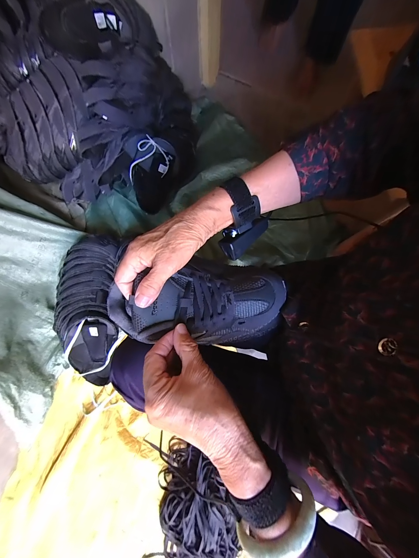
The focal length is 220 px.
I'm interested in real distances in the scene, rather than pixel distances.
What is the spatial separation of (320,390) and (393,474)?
0.265 feet

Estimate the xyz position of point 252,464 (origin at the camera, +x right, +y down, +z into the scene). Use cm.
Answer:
(3.6, 15.5, 18.5)

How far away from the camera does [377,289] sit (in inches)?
8.17

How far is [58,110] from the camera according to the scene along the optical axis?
61.3 centimetres

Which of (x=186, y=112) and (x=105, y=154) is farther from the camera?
(x=186, y=112)

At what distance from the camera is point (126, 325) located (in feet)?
1.005

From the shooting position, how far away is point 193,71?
92.5cm

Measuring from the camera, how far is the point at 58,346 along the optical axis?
704 millimetres

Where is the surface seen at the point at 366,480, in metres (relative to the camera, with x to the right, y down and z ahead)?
(0.130, 0.166, 0.183)

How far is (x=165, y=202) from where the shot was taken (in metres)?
0.844

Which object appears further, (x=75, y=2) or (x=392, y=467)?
(x=75, y=2)

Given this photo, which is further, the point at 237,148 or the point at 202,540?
the point at 237,148

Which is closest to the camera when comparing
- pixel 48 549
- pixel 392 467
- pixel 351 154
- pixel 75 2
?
pixel 392 467

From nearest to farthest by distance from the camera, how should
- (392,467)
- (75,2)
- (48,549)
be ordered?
1. (392,467)
2. (75,2)
3. (48,549)

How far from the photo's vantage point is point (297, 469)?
28.5cm

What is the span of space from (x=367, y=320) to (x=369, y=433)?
0.093 metres

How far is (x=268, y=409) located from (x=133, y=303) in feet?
0.745

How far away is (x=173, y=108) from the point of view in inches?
31.37

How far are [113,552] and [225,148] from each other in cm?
142.2

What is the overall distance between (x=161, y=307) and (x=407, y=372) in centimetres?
23.5

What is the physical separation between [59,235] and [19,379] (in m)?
0.435

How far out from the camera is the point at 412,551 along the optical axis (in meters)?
0.152

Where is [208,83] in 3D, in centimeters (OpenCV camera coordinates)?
(-0.3, -89.2, 101.3)
